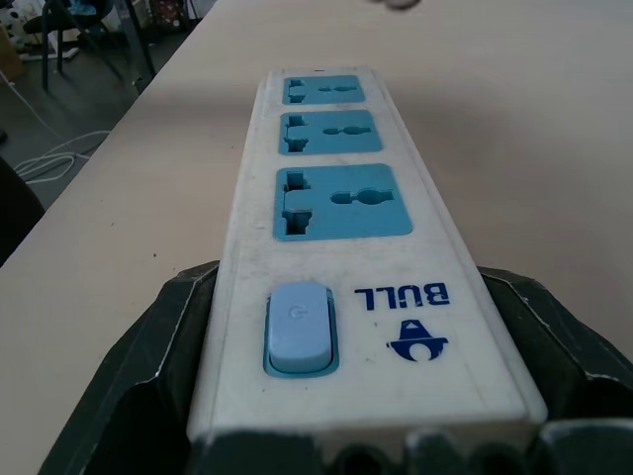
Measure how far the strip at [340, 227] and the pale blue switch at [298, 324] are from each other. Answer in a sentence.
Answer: Measured in 3D, the distance from the strip at [340, 227] to the pale blue switch at [298, 324] is 1.1 in.
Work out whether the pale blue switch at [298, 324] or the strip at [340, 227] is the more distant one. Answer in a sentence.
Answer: Comparing how far the pale blue switch at [298, 324] and the strip at [340, 227] are from the camera, the farther is the strip.
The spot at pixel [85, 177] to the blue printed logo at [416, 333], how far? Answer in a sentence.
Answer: The straight-line distance between the spot at pixel [85, 177] and the blue printed logo at [416, 333] is 8.5 in.
